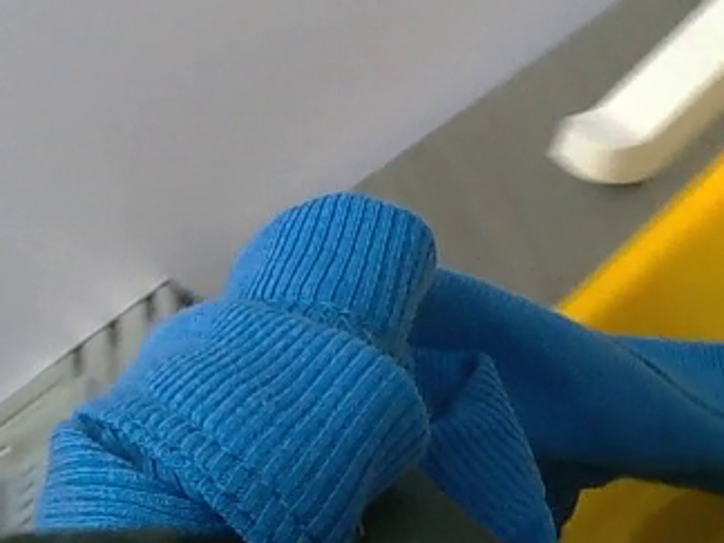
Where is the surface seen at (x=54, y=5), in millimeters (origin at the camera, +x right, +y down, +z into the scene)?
(-130, -113, 372)

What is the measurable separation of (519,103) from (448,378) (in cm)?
28.8

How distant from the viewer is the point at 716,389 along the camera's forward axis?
0.19 meters

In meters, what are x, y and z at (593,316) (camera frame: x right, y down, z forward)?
(0.065, 0.013, 0.246)

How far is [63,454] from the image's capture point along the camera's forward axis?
84 mm

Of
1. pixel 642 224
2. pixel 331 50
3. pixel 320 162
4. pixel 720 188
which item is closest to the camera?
pixel 720 188

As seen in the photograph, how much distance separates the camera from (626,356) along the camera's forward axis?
0.17 m

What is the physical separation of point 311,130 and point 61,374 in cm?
21.1

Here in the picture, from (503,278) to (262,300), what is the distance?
0.862ft

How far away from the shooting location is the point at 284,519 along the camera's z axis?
0.08 metres

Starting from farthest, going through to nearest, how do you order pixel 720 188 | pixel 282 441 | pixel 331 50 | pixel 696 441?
pixel 331 50
pixel 720 188
pixel 696 441
pixel 282 441

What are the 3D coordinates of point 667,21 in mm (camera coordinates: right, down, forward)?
(128, -105, 374)

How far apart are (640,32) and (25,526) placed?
1.270 ft

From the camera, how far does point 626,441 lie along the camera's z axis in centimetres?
17.0

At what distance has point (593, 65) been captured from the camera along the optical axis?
387mm

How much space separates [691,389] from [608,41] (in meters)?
0.24

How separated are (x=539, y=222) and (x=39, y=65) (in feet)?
0.75

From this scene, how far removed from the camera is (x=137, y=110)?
41.3 cm

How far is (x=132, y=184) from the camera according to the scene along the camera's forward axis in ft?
1.45

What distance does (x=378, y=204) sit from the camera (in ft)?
0.37

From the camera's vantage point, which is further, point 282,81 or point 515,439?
point 282,81

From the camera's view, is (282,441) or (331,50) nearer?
(282,441)

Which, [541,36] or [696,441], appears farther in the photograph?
[541,36]
